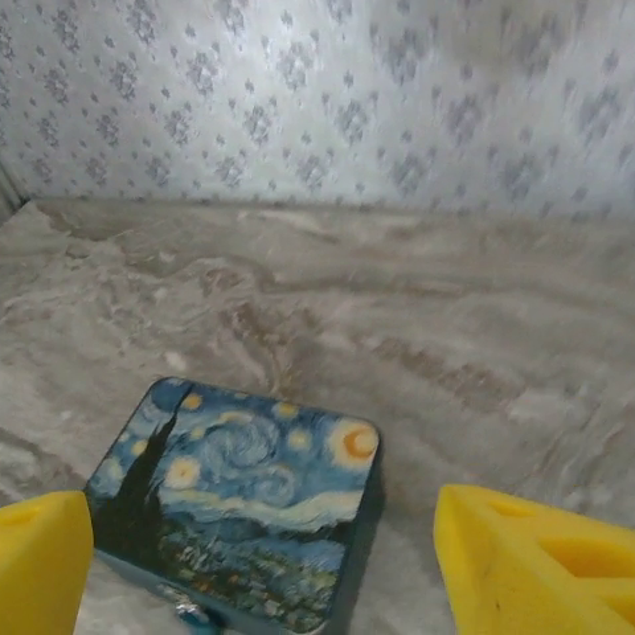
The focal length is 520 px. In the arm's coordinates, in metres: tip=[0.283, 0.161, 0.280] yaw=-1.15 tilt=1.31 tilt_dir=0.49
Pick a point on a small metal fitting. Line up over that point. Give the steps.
Small metal fitting: pixel (187, 615)
Spot straight below the gripper: below the image
Gap right in the image ≈ -0.104 m
Gap up in the image ≈ 0.065 m
Image right, in the arm's axes = (cos(yaw), sin(yaw)) = (cos(-1.15), sin(-1.15)) = (0.408, -0.913)
Image up, in the arm's axes = (-sin(yaw), cos(yaw)) = (0.913, 0.408)
Move = gap right × image right + gap up × image up = -0.104 × (0.408, -0.913) + 0.065 × (0.913, 0.408) = (0.017, 0.121) m
Goal = tip + move = (0.283, 0.161) + (0.017, 0.121) = (0.300, 0.282) m
Distance to move = √(0.017² + 0.121²) = 0.122 m
Lined up before the move (within 0.02 m)? 0.122 ≥ 0.02, so no
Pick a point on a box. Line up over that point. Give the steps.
Box: pixel (244, 496)
Spot straight below the gripper: below the image
Gap right in the image ≈ -0.057 m
Gap up in the image ≈ 0.111 m
Image right, in the arm's axes = (cos(yaw), sin(yaw)) = (cos(-1.15), sin(-1.15)) = (0.408, -0.913)
Image up, in the arm's axes = (-sin(yaw), cos(yaw)) = (0.913, 0.408)
Move = gap right × image right + gap up × image up = -0.057 × (0.408, -0.913) + 0.111 × (0.913, 0.408) = (0.078, 0.097) m
Goal = tip + move = (0.283, 0.161) + (0.078, 0.097) = (0.361, 0.258) m
Distance to move = √(0.078² + 0.097²) = 0.124 m
Lined up before the move (within 0.02 m)? 0.124 ≥ 0.02, so no
